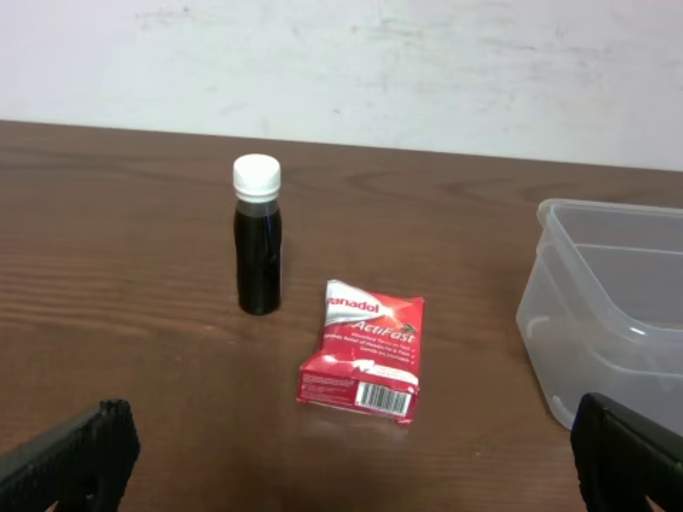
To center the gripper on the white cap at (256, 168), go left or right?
Should be left.
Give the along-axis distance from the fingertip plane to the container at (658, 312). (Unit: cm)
24.4 cm.
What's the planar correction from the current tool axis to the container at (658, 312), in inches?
It's 10.1 in right and 5.2 in down in the gripper's frame.
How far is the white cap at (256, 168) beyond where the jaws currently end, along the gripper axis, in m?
0.213 m in the pointing direction.
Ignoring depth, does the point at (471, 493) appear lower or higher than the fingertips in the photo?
In the photo, the point at (471, 493) appears lower than the fingertips.
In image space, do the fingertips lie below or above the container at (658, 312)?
The fingertips appear below the container at (658, 312) in the image.
